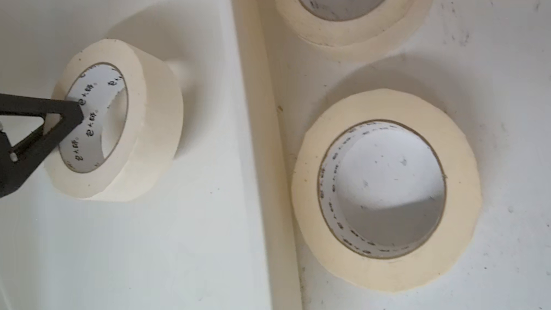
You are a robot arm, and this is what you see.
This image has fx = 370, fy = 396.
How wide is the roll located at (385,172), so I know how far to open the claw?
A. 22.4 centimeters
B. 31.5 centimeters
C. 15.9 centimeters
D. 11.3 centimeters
D

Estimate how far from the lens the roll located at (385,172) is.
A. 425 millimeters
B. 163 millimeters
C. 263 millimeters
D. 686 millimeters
C

